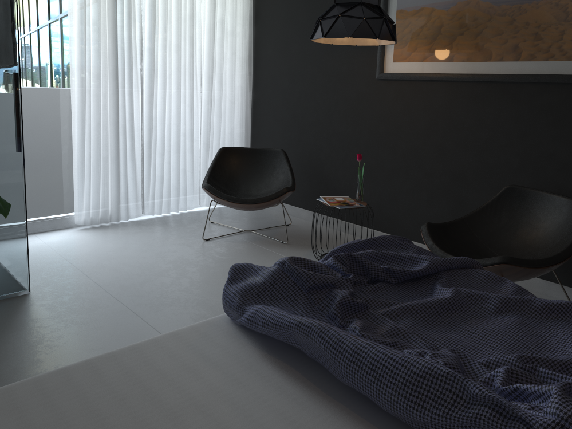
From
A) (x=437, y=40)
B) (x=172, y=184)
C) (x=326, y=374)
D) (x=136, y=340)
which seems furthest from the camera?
(x=172, y=184)

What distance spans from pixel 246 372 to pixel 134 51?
3496 mm

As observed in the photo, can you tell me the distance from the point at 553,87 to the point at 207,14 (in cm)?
309

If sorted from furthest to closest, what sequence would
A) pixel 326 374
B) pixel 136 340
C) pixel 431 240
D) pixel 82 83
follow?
pixel 82 83
pixel 431 240
pixel 136 340
pixel 326 374

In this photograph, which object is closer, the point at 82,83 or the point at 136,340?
the point at 136,340

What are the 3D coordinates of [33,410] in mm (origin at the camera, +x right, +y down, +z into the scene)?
(-627, 484, 1300)

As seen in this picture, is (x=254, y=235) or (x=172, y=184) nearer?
(x=254, y=235)

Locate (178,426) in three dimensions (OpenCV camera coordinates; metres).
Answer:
(-0.26, 0.51, 1.26)

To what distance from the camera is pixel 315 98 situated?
14.8 ft

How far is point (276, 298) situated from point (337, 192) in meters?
2.86

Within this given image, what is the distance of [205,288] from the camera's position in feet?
10.4

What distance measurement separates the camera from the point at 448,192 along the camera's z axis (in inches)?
145

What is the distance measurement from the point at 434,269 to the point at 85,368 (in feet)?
4.00

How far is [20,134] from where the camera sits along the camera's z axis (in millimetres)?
2770

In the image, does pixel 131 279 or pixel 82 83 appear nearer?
pixel 131 279

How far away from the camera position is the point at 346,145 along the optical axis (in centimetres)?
433

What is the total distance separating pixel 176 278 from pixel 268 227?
1.39 m

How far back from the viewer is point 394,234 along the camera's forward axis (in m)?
4.09

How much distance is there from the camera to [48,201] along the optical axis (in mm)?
4179

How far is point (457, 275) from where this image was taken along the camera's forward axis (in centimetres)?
193

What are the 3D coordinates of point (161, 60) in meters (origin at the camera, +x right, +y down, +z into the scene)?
(-1.12, -1.38, 4.43)

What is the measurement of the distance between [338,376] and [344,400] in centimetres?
8

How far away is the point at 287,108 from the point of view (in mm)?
4815
